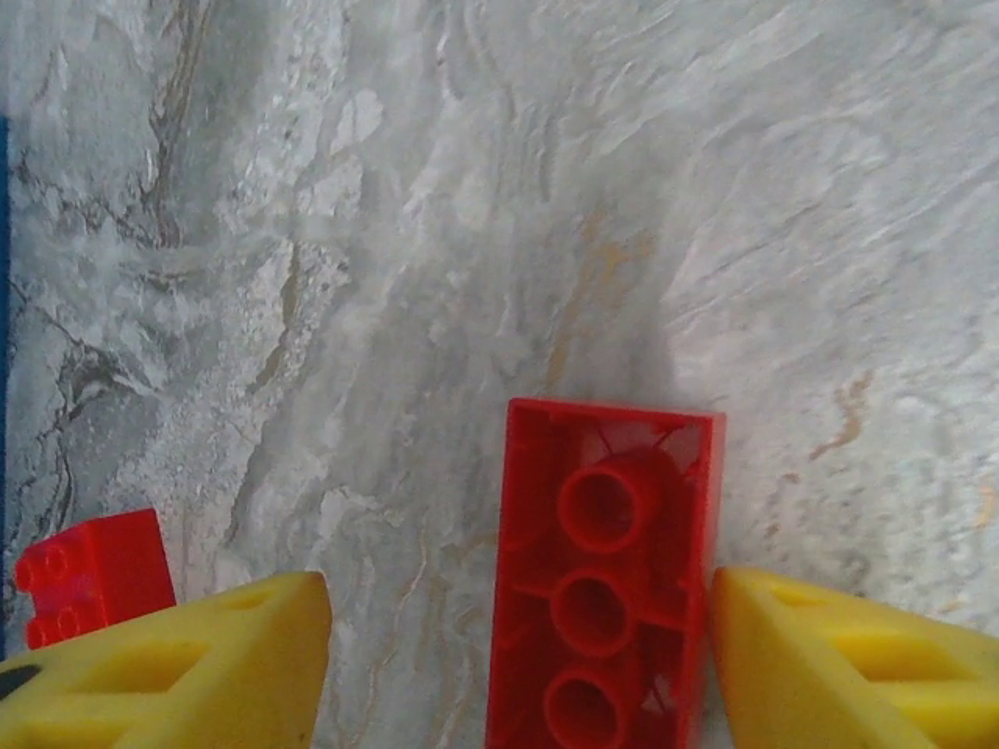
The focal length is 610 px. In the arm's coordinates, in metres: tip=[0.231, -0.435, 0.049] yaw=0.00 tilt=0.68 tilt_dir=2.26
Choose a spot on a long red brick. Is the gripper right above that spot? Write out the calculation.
Long red brick: pixel (601, 578)
Going straight down, the gripper lands at: (542, 589)
Error right in the picture ≈ 0.010 m
Error up in the picture ≈ 0.004 m
Picture right, in the arm's axes = (cos(yaw), sin(yaw)) = (cos(0.00), sin(0.00)) = (1.000, 0.000)
Picture up, in the arm's axes = (-sin(yaw), cos(yaw)) = (0.000, 1.000)
Move = error right × picture right + error up × picture up = 0.010 × (1.000, 0.000) + 0.004 × (0.000, 1.000) = (0.010, 0.004) m
Target = tip + move = (0.231, -0.435) + (0.010, 0.004) = (0.241, -0.431) m
Distance to move = √(0.010² + 0.004²) = 0.011 m
Lined up (within 0.02 m)? 0.011 < 0.02, so yes
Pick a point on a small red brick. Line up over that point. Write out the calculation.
Small red brick: pixel (94, 578)
Going straight down, the gripper lands at: (542, 589)
Error right in the picture ≈ -0.124 m
Error up in the picture ≈ -0.013 m
Picture right, in the arm's axes = (cos(yaw), sin(yaw)) = (cos(0.00), sin(0.00)) = (1.000, 0.000)
Picture up, in the arm's axes = (-sin(yaw), cos(yaw)) = (0.000, 1.000)
Move = error right × picture right + error up × picture up = -0.124 × (1.000, 0.000) + (-0.013) × (0.000, 1.000) = (-0.124, -0.013) m
Target = tip + move = (0.231, -0.435) + (-0.124, -0.013) = (0.107, -0.448) m
Distance to move = √((-0.124)² + (-0.013)²) = 0.125 m
Lined up to begin with (within 0.02 m)? 0.125 ≥ 0.02, so no
